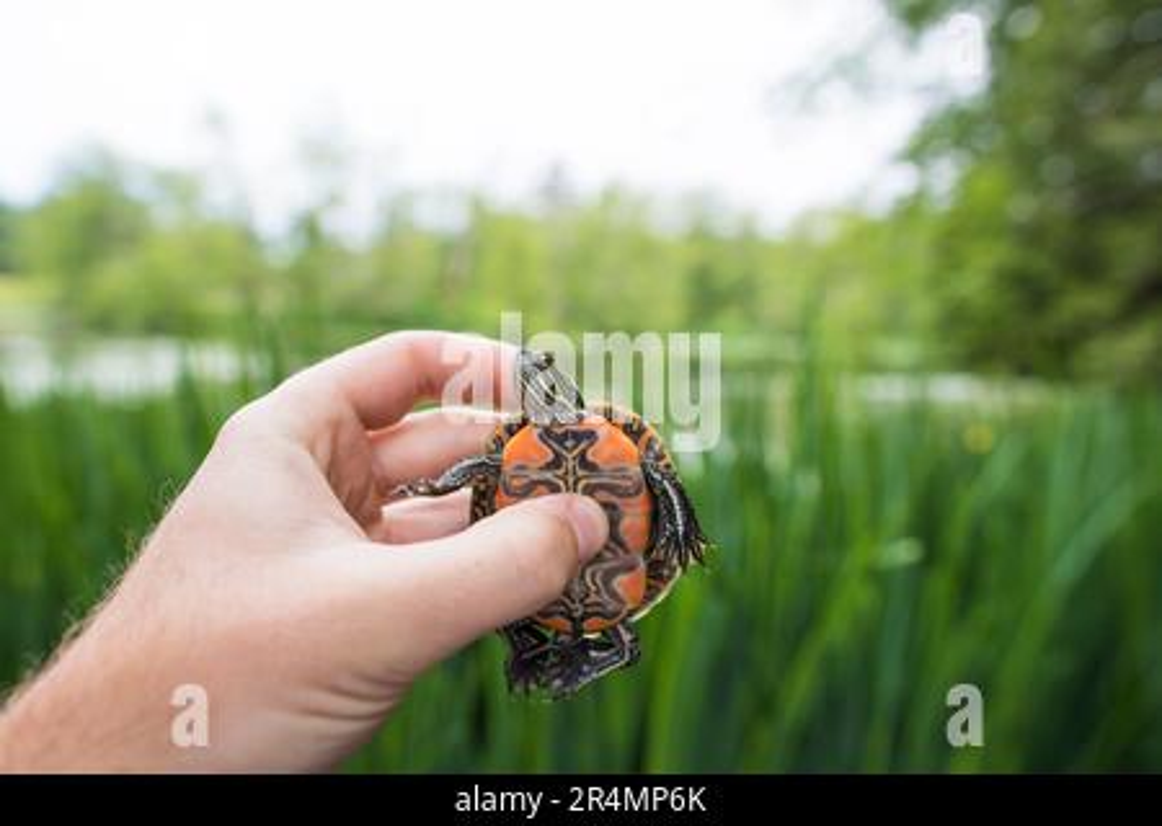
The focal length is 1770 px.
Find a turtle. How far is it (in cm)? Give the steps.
Pixel: (626, 502)
Endpoints: (548, 352), (605, 672)
Apparent size = sqrt((605 - 548)^2 + (672 - 352)^2) = 325 px
Physical size: about 8.6 cm
Depth = focal length * physical size / apparent size = 1770 * 8.6 / 325 = 46.8 cm
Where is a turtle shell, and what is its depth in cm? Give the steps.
Pixel: (621, 499)
Endpoints: (559, 424), (626, 618)
Apparent size = sqrt((626 - 559)^2 + (618 - 424)^2) = 205 px
Physical size: about 5.4 cm
Depth = focal length * physical size / apparent size = 1770 * 5.4 / 205 = 46.6 cm
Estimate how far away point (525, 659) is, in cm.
47.2
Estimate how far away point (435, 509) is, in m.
0.541
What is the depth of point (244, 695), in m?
0.428
